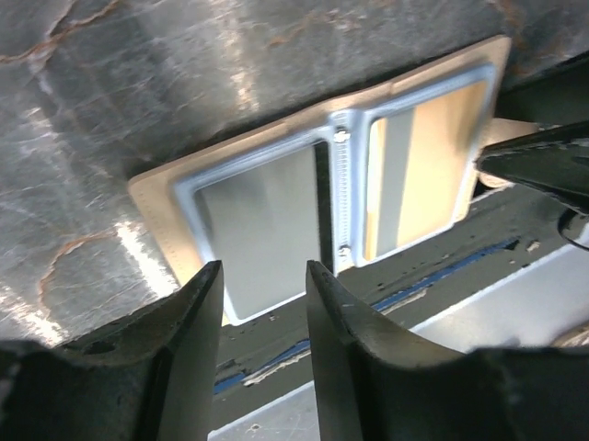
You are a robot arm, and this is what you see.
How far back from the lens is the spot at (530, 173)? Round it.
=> Around 16 cm.
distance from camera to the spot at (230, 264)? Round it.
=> Around 17 cm.
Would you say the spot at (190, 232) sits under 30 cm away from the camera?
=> Yes.
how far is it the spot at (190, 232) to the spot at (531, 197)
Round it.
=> Around 22 cm.
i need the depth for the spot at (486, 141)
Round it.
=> Around 20 cm.
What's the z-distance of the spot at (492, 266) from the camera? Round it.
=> Around 30 cm.
